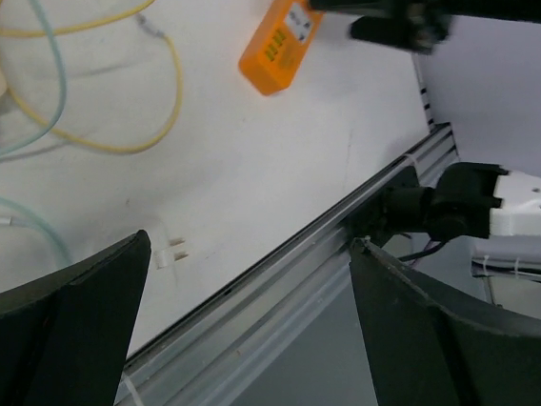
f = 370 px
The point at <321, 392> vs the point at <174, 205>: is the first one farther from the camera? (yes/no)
yes

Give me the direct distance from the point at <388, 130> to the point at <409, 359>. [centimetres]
52 cm

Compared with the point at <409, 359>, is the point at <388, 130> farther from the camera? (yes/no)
yes

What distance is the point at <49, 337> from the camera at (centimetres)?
8 cm

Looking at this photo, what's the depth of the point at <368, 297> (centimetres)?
13 cm

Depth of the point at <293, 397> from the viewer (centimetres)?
41 cm

